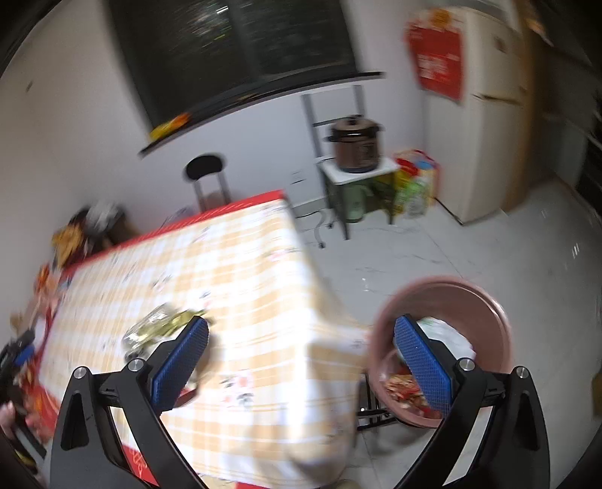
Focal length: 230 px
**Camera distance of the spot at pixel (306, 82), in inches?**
Maybe 43.4 in.

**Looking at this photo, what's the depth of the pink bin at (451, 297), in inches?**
It's 14.0 in away.

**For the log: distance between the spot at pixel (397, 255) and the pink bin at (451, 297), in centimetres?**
I'd say 96.2 cm.

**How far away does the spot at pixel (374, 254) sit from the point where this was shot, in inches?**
Depth: 51.9 in.

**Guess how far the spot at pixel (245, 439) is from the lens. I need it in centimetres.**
About 22.4 cm from the camera.

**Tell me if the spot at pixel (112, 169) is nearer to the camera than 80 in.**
Yes

